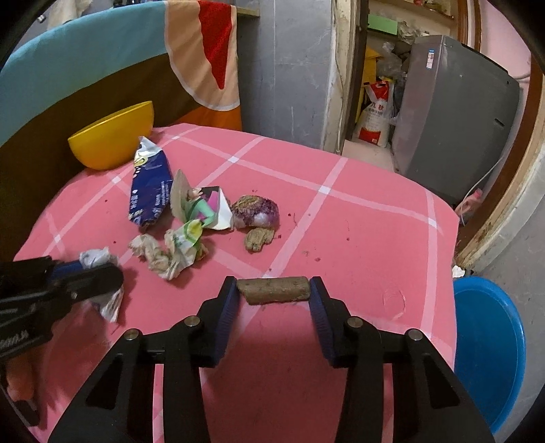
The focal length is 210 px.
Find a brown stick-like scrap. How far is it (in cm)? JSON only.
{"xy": [258, 291], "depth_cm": 10.9}
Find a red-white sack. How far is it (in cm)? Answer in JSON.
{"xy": [373, 125], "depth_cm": 111.2}
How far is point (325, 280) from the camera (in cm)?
12.0
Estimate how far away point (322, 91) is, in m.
0.451
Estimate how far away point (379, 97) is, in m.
0.974
